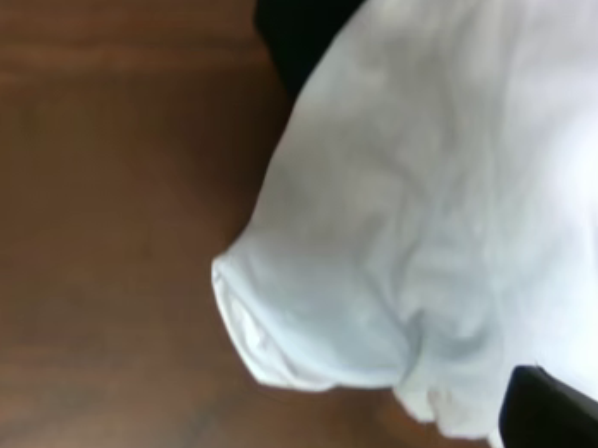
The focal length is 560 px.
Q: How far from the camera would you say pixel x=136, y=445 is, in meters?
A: I'd say 0.279 m.
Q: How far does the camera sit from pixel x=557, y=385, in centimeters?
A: Somewhere near 9.0 cm.
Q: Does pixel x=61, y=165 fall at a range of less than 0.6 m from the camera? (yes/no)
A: Yes.
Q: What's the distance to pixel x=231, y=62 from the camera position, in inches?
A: The camera is 12.9 in from pixel x=231, y=62.
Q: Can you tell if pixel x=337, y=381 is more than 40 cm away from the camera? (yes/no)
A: No.
